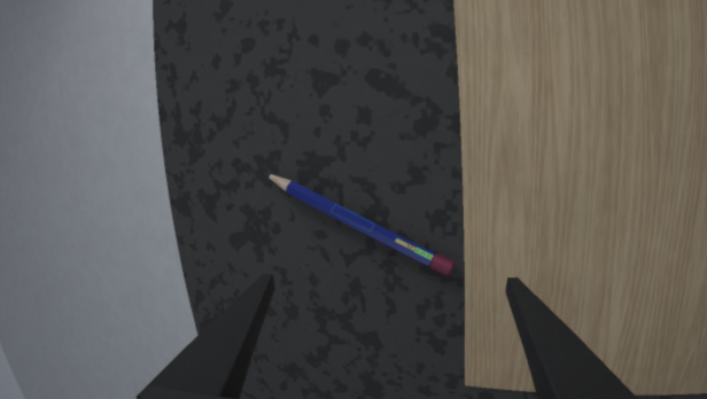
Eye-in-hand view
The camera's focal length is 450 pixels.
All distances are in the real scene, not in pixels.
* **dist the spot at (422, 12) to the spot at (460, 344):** 17.0 cm.
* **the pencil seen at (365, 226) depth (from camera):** 22.4 cm.
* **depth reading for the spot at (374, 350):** 25.4 cm.
